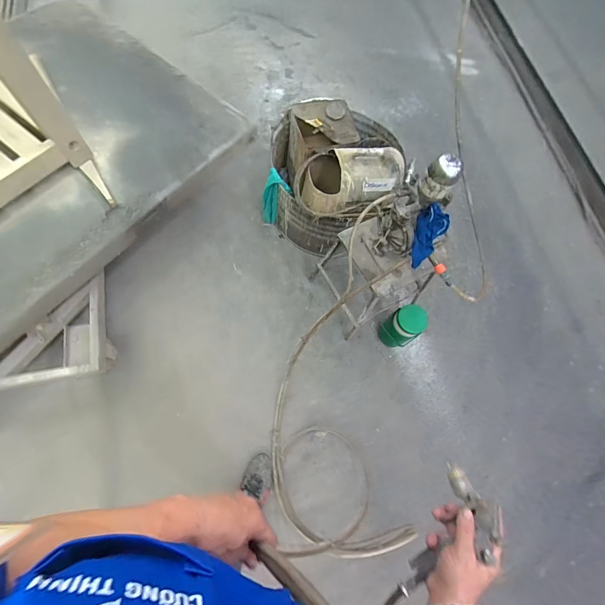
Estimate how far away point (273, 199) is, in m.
1.320
